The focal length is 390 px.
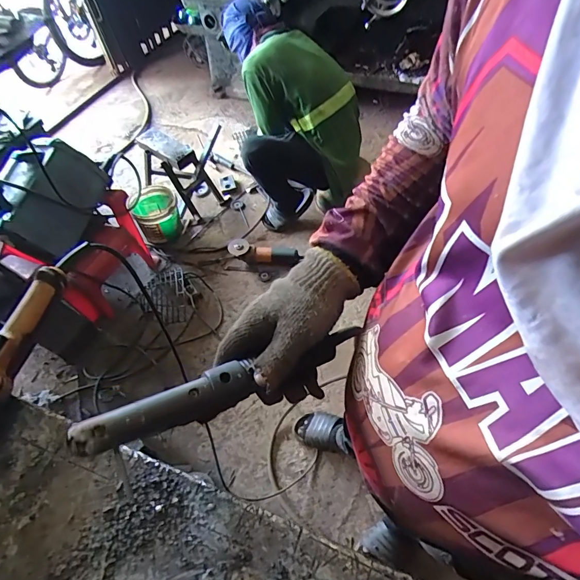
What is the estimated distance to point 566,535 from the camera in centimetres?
21.4

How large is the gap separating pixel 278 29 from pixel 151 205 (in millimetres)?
817

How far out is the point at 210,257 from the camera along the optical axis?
1.640 meters

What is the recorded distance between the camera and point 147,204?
5.356ft

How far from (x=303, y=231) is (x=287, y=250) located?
17.3cm

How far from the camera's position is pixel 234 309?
1504 millimetres

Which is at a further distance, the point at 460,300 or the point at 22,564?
the point at 22,564

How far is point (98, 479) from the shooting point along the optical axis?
36.7cm

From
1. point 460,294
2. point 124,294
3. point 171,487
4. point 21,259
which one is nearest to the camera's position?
point 460,294

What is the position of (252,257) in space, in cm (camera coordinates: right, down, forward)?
(-15.1, -12.9, 157.9)

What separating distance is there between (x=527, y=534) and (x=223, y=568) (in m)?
0.228

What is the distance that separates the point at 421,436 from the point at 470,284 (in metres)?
0.103

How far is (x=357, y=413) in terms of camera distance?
33.1cm

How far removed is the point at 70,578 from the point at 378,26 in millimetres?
2290

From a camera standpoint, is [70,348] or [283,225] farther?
[283,225]

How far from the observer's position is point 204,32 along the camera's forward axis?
6.418ft

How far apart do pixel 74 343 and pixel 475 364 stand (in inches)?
57.58

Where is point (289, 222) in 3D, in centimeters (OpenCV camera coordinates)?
(-0.4, -28.9, 168.9)

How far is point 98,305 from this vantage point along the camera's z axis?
4.789ft

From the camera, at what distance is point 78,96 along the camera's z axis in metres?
2.262

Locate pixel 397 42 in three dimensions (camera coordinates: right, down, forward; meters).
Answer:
(0.535, -1.236, 1.969)

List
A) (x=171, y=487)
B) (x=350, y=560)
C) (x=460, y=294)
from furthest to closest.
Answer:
1. (x=171, y=487)
2. (x=350, y=560)
3. (x=460, y=294)

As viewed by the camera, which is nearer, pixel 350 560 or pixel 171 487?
pixel 350 560
